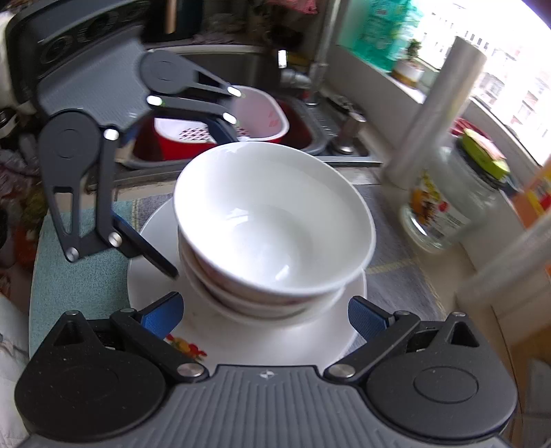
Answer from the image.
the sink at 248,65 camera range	697 millimetres
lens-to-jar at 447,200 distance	234 millimetres
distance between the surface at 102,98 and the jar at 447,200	327 millimetres
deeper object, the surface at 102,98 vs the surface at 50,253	the surface at 50,253
